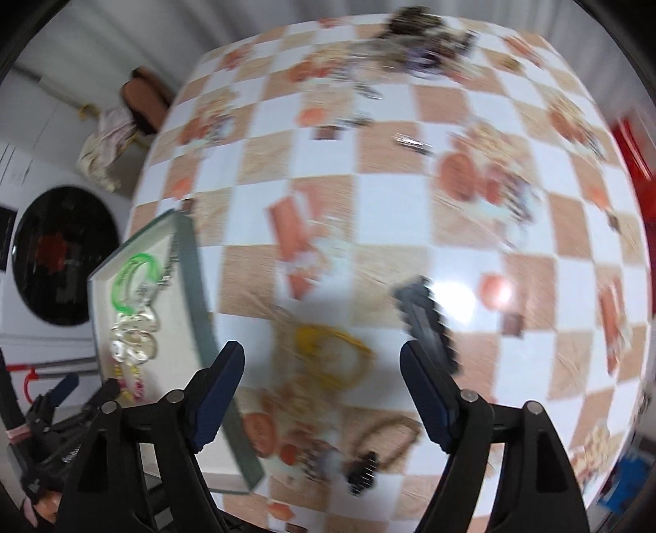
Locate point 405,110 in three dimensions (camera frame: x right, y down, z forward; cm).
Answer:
(8.6, -17.4, 20.6)

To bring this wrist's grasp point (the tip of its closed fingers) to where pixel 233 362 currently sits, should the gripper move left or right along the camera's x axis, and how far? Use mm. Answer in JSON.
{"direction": "left", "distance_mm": 38}

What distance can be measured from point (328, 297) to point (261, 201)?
114mm

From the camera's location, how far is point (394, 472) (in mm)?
165

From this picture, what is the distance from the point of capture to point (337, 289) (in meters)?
0.201

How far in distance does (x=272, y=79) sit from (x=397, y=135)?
0.203m

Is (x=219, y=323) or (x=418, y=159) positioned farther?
(x=219, y=323)

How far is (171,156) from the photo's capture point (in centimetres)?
28.2

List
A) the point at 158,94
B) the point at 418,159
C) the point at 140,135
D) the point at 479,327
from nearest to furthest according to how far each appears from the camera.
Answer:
1. the point at 479,327
2. the point at 418,159
3. the point at 158,94
4. the point at 140,135

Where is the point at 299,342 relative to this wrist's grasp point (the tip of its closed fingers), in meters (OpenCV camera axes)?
(-0.019, 0.015, 0.074)

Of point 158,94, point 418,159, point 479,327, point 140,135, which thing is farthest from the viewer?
point 140,135

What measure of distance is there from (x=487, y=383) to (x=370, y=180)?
20.0cm

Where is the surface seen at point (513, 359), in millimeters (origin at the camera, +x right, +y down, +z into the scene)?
(157, 65, 154)

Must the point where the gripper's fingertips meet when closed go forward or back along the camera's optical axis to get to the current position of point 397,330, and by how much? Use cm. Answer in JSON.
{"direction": "forward", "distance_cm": 5.5}

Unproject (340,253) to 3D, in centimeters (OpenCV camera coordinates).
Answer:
(1.5, -2.1, 20.4)

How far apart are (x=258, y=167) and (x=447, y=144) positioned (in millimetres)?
191

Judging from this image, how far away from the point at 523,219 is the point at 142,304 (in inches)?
15.16

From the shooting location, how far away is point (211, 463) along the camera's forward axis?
8.09 inches

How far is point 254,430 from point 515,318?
0.250 meters

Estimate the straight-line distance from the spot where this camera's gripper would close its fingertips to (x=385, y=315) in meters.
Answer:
0.077

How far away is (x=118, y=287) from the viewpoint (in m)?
0.236

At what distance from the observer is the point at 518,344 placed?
0.155 metres

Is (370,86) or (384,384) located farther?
(370,86)

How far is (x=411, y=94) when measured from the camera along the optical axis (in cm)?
20.7

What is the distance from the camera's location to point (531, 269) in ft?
0.520

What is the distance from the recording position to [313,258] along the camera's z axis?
0.210 metres

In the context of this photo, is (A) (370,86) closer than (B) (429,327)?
No
